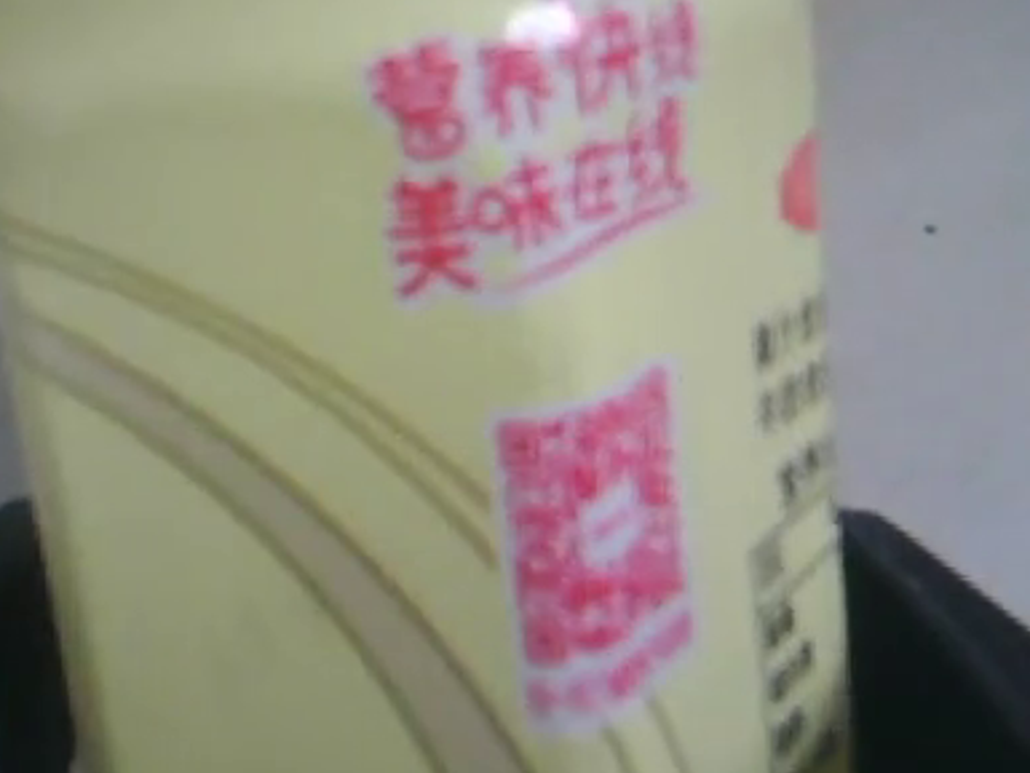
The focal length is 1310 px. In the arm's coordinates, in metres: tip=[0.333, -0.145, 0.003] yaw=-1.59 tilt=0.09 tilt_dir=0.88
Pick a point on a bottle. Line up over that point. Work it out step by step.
Bottle: at (354, 9)
Where the gripper would land: (460, 602)
Error right in the image ≈ -0.004 m
Error up in the image ≈ 0.058 m
Image right, in the arm's axes = (cos(yaw), sin(yaw)) = (cos(-1.59), sin(-1.59)) = (-0.019, -1.000)
Image up, in the arm's axes = (-sin(yaw), cos(yaw)) = (1.000, -0.019)
Move = error right × image right + error up × image up = -0.004 × (-0.019, -1.000) + 0.058 × (1.000, -0.019) = (0.058, 0.003) m
Target = tip + move = (0.333, -0.145) + (0.058, 0.003) = (0.391, -0.142) m
Distance to move = √(0.058² + 0.003²) = 0.058 m
Lined up already (within 0.02 m)? 0.058 ≥ 0.02, so no
